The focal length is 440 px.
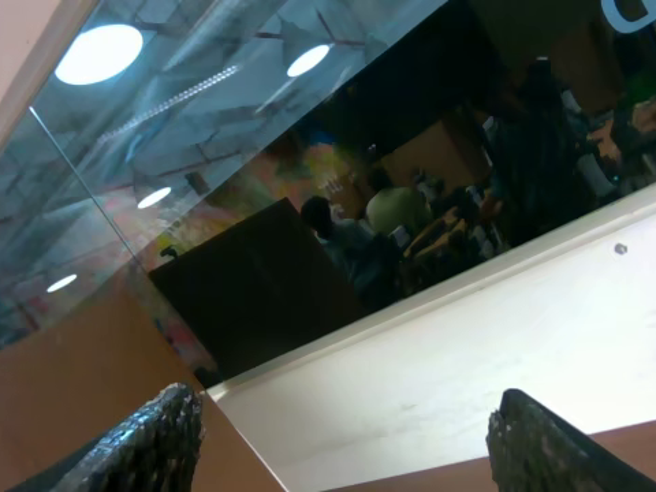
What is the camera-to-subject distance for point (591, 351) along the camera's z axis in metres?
0.773

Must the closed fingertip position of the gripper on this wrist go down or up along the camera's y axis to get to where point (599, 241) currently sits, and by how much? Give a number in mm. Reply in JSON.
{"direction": "up", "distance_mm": 42}

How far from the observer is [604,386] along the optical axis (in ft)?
2.572

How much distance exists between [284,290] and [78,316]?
1.778 ft

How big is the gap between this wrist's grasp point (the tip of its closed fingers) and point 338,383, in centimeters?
100.3

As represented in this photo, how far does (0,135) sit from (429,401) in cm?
127.6

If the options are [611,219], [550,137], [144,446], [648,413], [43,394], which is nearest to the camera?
[144,446]

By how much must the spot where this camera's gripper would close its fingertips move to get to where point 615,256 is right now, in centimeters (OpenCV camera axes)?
(46.8, -1.8, 60.6)

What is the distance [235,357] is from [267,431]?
0.781ft

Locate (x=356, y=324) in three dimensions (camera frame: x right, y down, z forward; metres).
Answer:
(0.064, 0.174, 0.983)

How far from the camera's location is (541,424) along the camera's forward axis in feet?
0.238

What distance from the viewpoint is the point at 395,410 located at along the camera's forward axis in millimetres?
1011

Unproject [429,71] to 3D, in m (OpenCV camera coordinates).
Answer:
(0.312, -0.530, 1.330)

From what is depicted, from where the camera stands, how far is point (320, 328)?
1334 mm

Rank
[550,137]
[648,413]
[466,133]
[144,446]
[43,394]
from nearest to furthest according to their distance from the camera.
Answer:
[144,446]
[648,413]
[43,394]
[550,137]
[466,133]

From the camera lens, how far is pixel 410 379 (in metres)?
0.960

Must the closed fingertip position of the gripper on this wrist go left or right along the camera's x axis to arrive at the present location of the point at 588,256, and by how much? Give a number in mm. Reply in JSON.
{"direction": "right", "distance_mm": 433}

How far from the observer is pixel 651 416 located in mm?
768

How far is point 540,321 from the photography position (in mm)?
792

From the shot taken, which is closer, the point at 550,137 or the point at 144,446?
the point at 144,446

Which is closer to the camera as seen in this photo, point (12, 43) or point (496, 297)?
point (496, 297)

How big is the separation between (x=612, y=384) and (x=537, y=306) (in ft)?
0.651

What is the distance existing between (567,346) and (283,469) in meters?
0.861

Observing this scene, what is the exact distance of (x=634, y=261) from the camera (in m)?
0.691

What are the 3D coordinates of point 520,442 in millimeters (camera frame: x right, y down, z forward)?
(36, 36, 80)

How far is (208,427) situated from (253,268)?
461 mm

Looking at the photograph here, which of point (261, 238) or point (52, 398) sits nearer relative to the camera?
point (52, 398)
